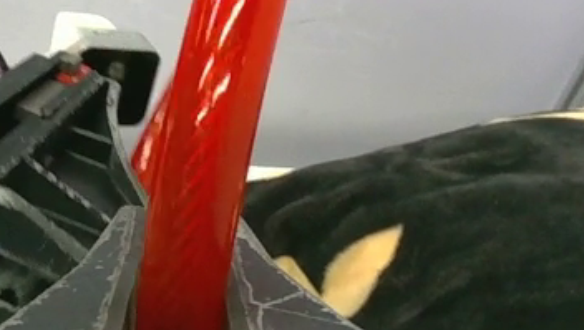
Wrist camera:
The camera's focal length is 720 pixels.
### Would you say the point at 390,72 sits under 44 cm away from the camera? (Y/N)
N

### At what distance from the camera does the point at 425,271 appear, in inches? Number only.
17.7

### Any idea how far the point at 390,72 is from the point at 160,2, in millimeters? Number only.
243

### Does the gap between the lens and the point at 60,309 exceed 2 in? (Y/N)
Y

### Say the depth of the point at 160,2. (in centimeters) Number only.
60.7

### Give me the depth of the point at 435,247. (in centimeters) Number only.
45.2

